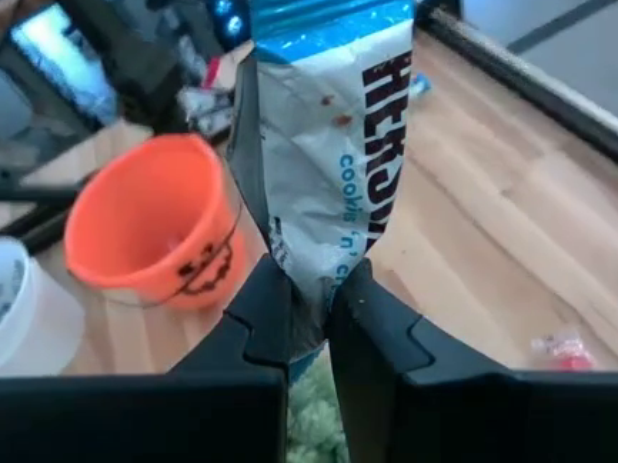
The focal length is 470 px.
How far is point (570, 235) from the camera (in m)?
0.411
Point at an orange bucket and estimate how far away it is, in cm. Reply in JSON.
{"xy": [154, 243], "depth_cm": 53.6}
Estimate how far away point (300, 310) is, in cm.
7.7
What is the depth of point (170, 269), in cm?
39.0
